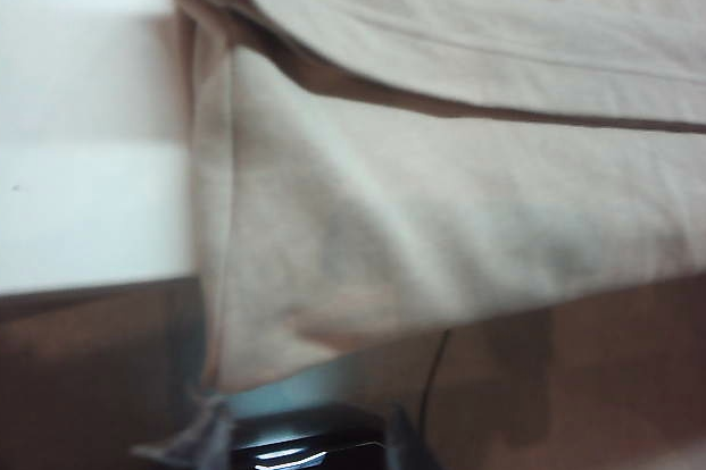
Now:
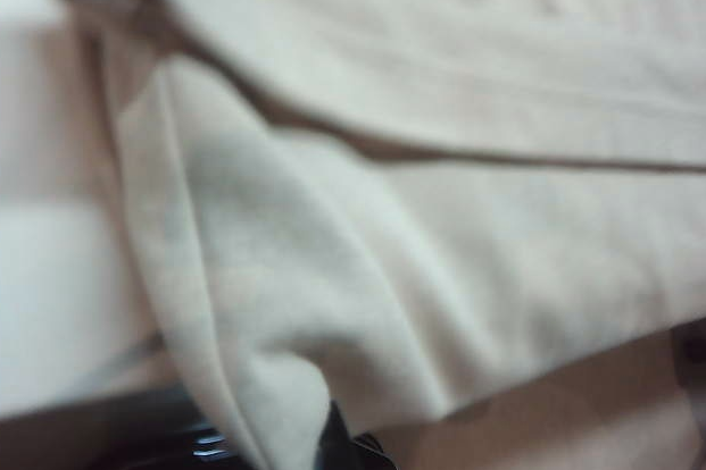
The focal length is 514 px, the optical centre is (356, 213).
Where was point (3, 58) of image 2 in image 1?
[145, 38]
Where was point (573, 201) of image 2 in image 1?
[589, 153]
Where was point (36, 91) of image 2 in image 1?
[167, 61]
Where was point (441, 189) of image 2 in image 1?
[470, 138]
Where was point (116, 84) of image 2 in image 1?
[221, 55]
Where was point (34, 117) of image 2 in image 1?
[166, 79]
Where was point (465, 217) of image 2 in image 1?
[492, 161]
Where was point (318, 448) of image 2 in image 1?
on the gripper
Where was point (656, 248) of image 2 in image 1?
[673, 196]
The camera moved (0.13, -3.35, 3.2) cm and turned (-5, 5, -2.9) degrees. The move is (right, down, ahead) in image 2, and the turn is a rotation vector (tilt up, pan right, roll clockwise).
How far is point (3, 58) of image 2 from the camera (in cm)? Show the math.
In image 1: (145, 38)
Lens distortion: small
Corrected for the turn = (145, 38) rotated by (5, -5, 2.9) degrees = (93, -35)
Disparity in y = -35 - 58 = -93 px
Pixels from centre = -35 - 213 = -248 px
Depth = (focal length · move down - pixels from centre · move ahead) / disparity = (514 · (-3.35) - (-248) · 3.2) / (-93) = (-1721.9 - (-793.6)) / (-93) = -928.3 / (-93) = 10.0 cm
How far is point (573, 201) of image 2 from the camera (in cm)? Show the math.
In image 1: (589, 153)
Lens distortion: small
Corrected for the turn = (589, 153) rotated by (5, -5, 2.9) degrees = (543, 120)
Disparity in y = 120 - 201 = -81 px
Pixels from centre = 120 - 213 = -93 px
Depth = (focal length · move down - pixels from centre · move ahead) / disparity = (514 · (-3.35) - (-93) · 3.2) / (-81) = (-1721.9 - (-297.6)) / (-81) = -1424.3 / (-81) = 17.6 cm
